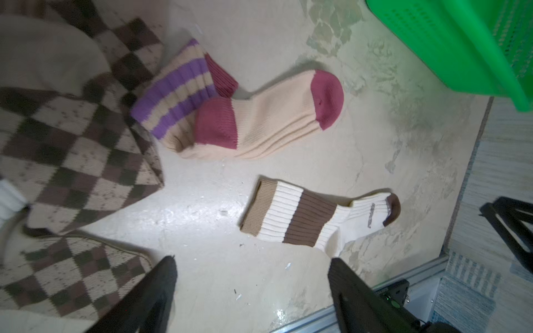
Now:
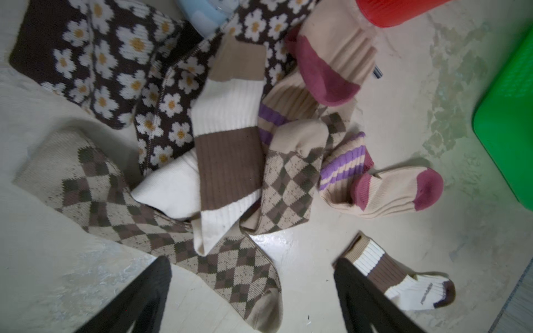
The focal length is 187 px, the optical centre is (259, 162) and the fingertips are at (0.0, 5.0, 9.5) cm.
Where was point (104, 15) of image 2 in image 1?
out of view
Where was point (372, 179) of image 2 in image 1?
[236, 104]
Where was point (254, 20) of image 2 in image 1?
out of view
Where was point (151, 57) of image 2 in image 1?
out of view
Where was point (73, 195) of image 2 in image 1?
out of view
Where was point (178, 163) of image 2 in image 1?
out of view
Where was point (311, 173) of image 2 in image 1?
[104, 117]
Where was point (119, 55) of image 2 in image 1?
out of view
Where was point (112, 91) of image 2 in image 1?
out of view
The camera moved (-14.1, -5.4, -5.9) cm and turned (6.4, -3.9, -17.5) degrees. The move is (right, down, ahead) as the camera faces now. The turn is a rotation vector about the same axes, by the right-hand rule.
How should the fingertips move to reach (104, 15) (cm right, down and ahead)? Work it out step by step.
In image 1: out of view, so can't triangulate
Estimated depth ≈ 10.5 cm
Right of the camera ≈ -8.7 cm
Down from the camera ≈ -7.8 cm
From the fingertips = (right, down, depth) - fingertips = (-8.7, -7.8, 10.5) - (0.0, 5.0, 9.5) = (-8.7, -12.8, 1.0) cm
Between the fingers? no
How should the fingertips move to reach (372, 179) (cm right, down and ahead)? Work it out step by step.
In image 1: (236, 104)
Lens distortion: small
Corrected for the turn = (236, 104) rotated by (-6.4, 3.9, 17.5) degrees = (264, 124)
Disparity in x = 264 - 372 = -108 px
Pixels from centre = 264 - 259 = 5 px
Depth = (focal length × move right - pixels from centre × move ahead) / disparity = (187 × (-14.1) - 5 × (-5.9)) / (-108) = (-2636.7 - (-29.5)) / (-108) = -2607.2 / (-108) = 24.1 cm
Right of the camera ≈ 14.7 cm
Down from the camera ≈ 2.2 cm
From the fingertips = (right, down, depth) - fingertips = (14.7, 2.2, 24.1) - (0.0, 5.0, 9.5) = (14.7, -2.8, 14.6) cm
Between the fingers? no
